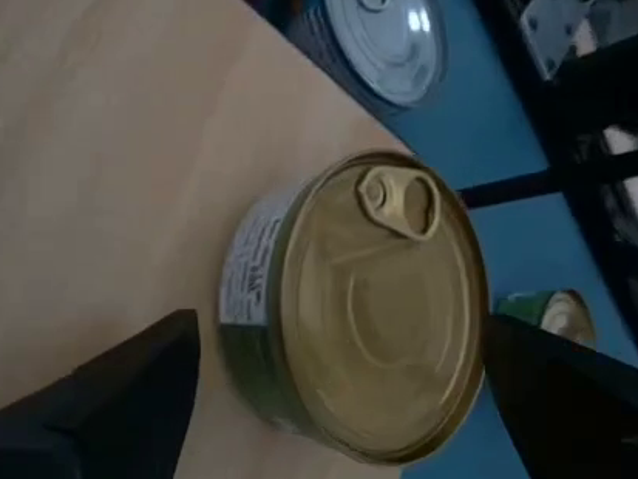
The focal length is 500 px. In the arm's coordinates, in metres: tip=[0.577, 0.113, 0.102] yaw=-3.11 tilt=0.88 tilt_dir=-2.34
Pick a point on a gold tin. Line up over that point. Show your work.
Gold tin: pixel (363, 312)
Where the gripper would land: (303, 341)
Offset right in the picture: about 0.020 m
Offset up in the picture: about 0.008 m
Picture right, in the arm's axes = (cos(yaw), sin(yaw)) = (cos(-3.11), sin(-3.11)) = (-1.000, -0.032)
Picture up, in the arm's axes = (-sin(yaw), cos(yaw)) = (0.032, -1.000)
Move = offset right * picture right + offset up * picture up = 0.020 * (-1.000, -0.032) + 0.008 * (0.032, -1.000) = (-0.020, -0.009) m
Target = tip + move = (0.577, 0.113) + (-0.020, -0.009) = (0.557, 0.104) m
Length of the move = sqrt((-0.020)^2 + (-0.009)^2) = 0.022 m
Lined up already (within 0.02 m)? 0.022 >= 0.02, so no
